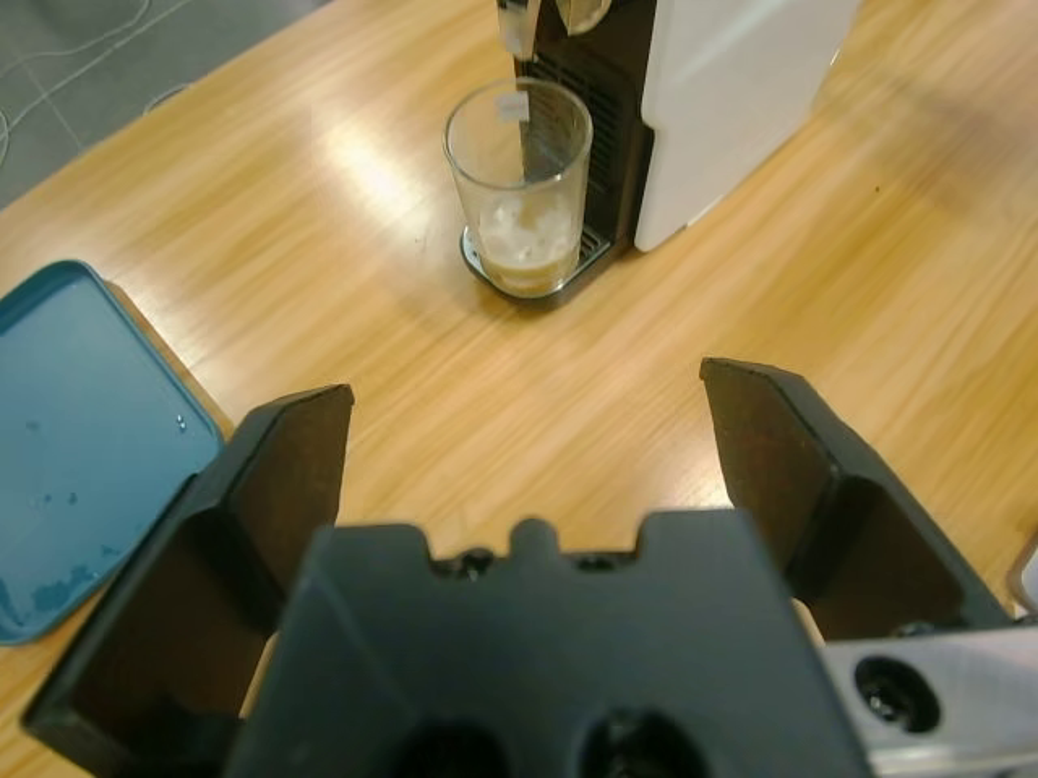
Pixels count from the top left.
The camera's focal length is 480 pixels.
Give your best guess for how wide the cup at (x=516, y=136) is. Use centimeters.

6.2 centimeters wide.

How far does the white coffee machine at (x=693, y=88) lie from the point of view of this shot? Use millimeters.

Somewhere near 225 millimeters.

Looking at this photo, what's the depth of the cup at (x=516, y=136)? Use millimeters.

269 millimeters, roughly.

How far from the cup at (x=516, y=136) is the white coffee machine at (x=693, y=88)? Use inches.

Estimated: 3.8 inches.

